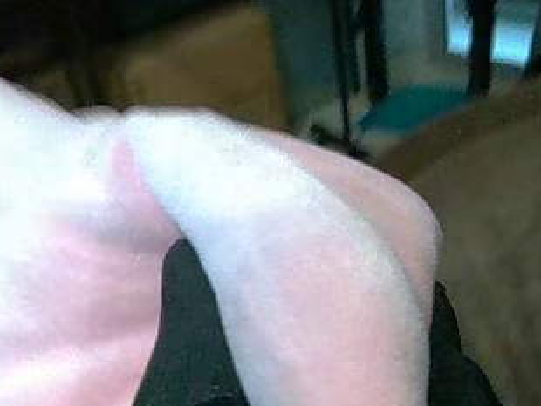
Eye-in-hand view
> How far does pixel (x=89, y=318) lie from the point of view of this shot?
0.106 meters
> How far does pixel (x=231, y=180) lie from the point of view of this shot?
0.069 meters
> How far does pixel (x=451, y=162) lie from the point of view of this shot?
0.631 meters
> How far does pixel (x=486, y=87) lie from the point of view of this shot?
1.030 meters
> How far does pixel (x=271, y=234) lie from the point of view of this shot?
0.063 meters
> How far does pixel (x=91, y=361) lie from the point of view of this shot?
0.104 meters
